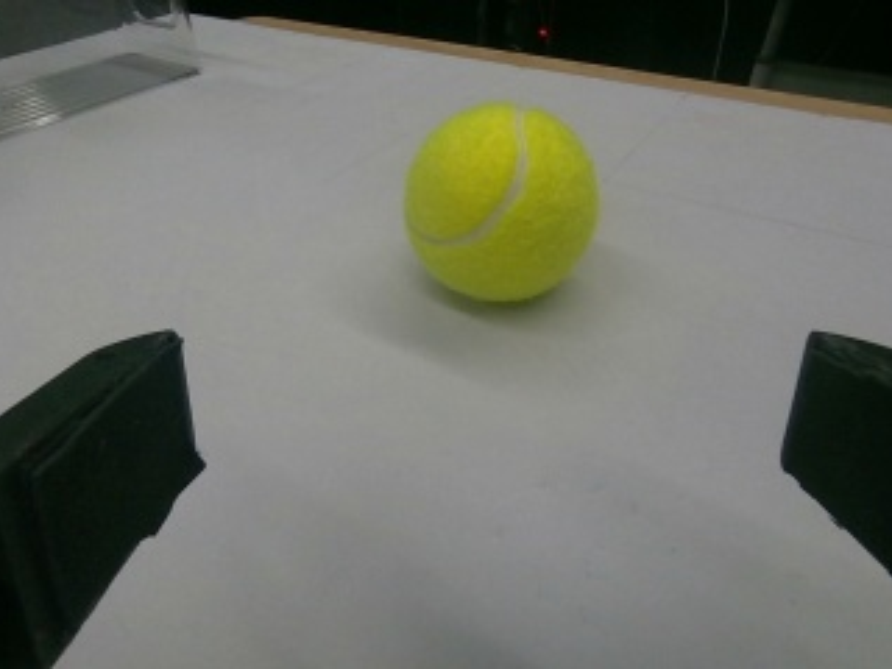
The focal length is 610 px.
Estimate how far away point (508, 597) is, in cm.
13.8
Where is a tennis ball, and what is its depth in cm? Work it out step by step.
Location: (500, 185)
Endpoints: (501, 104), (501, 299)
Size in pixels = 299 − 104 = 195 px
Physical size ≈ 6.1 cm
Distance from the camera = focal length × physical size ÷ size in pixels = 610 × 6.1 ÷ 195 = 19.1 cm
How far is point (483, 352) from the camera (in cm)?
20.3
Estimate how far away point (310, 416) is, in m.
0.181
